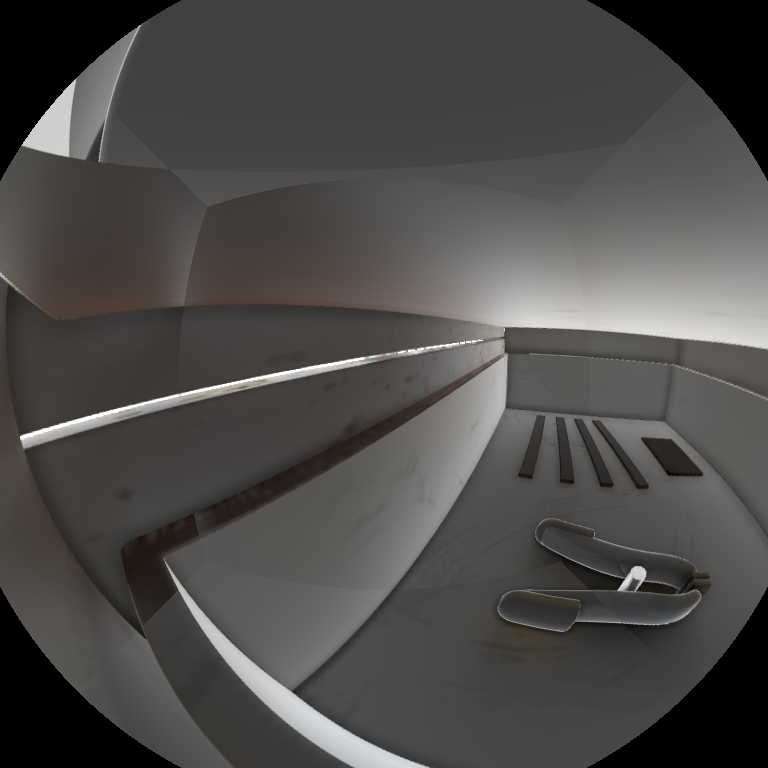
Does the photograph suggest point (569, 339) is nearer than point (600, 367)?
No

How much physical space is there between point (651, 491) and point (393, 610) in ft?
0.972

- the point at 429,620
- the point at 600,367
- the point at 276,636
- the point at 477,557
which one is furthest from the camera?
the point at 600,367

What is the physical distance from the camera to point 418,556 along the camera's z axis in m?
0.167

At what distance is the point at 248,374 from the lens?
0.231 ft

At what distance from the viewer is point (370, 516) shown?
109 millimetres

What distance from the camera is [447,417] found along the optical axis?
0.606ft

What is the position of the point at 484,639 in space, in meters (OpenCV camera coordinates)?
(0.057, 0.145, 0.089)

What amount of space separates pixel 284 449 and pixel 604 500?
0.966ft

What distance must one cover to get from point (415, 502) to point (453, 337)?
5.57 inches

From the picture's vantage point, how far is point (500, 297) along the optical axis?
7.8 cm

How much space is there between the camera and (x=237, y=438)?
0.068 m

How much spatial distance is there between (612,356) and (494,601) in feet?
1.717

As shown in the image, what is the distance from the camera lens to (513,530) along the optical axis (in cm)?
18.0

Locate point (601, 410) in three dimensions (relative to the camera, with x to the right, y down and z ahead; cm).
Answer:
(44.3, 5.4, 40.2)

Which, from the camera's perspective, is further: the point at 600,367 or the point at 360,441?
the point at 600,367

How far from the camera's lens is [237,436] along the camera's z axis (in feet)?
0.223

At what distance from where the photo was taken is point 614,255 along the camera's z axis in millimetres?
23

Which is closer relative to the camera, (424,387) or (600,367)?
(424,387)

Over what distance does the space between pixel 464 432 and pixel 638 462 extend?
0.277 m

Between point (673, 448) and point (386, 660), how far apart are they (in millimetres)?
463

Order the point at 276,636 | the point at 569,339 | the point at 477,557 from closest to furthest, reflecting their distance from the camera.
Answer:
1. the point at 276,636
2. the point at 477,557
3. the point at 569,339

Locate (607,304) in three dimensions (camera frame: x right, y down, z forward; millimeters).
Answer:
(79, -28, 66)
